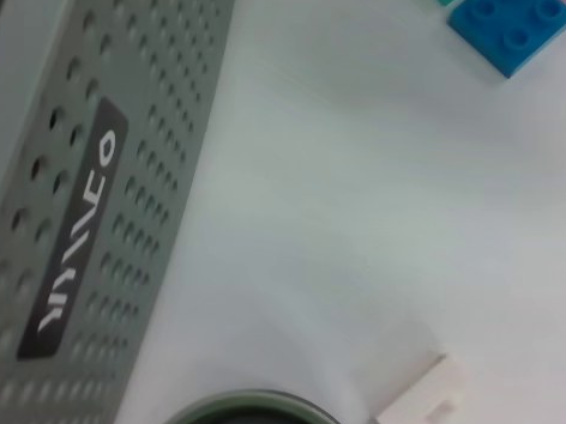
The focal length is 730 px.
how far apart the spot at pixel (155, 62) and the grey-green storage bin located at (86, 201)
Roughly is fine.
0.05 m

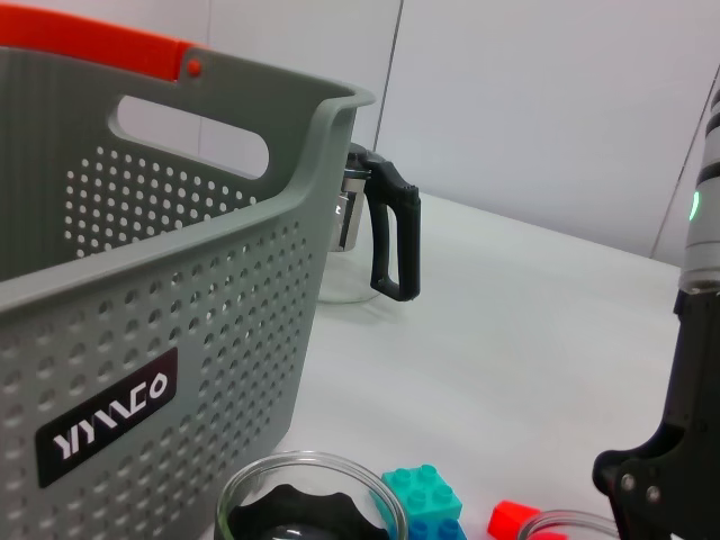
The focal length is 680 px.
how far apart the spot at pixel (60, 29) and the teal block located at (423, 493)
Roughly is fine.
0.34 m

